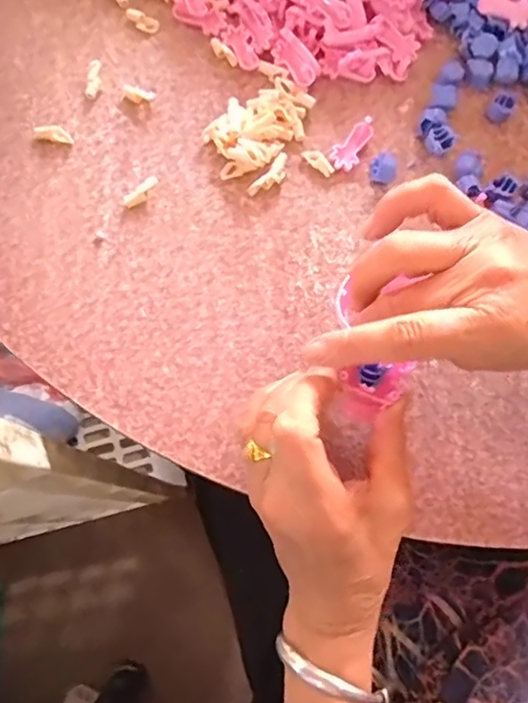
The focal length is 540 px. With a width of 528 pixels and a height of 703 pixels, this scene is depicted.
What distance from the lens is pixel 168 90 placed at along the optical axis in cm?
39.0

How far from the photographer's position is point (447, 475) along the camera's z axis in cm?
32.0

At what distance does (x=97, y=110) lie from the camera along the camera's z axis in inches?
15.03

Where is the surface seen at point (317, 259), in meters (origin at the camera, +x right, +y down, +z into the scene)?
(0.035, -0.060, 0.357)

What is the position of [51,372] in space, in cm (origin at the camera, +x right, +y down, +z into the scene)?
(-12.7, 1.3, 32.5)

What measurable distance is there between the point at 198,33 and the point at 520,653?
0.450 m

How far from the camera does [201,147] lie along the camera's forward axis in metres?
0.376

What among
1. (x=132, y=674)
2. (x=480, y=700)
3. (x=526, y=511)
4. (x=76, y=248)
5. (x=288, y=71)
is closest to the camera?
(x=480, y=700)

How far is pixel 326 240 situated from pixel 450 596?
0.241m

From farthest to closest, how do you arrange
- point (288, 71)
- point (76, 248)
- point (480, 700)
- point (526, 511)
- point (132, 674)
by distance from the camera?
point (132, 674) → point (288, 71) → point (76, 248) → point (526, 511) → point (480, 700)

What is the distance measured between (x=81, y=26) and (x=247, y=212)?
0.195 m

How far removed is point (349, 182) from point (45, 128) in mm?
209

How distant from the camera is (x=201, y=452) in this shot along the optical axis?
31.6 centimetres

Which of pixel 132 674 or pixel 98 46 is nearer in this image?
pixel 98 46

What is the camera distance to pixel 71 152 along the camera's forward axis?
37.0 centimetres

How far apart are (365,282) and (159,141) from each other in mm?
207

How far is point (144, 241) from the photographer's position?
355mm

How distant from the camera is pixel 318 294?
0.349 m

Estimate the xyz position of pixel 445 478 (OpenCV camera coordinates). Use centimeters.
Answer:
(10.7, 7.5, 32.0)

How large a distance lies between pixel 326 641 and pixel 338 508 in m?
0.079

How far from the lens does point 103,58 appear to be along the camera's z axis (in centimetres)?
39.4

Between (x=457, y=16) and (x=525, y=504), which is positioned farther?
(x=457, y=16)

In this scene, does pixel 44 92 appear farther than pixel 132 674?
No
